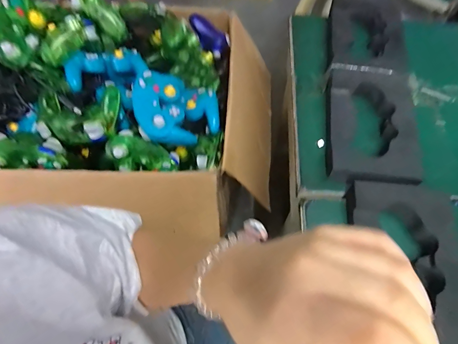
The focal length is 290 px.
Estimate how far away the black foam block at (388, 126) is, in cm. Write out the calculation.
Opposite edges: (374, 73), (374, 180)
Real span ~ 16.5 cm
Span in the image = 180 - 73 = 107 px
Distance = focal length * real span / span in the image = 290 * 16.5 / 107 = 44.7 cm
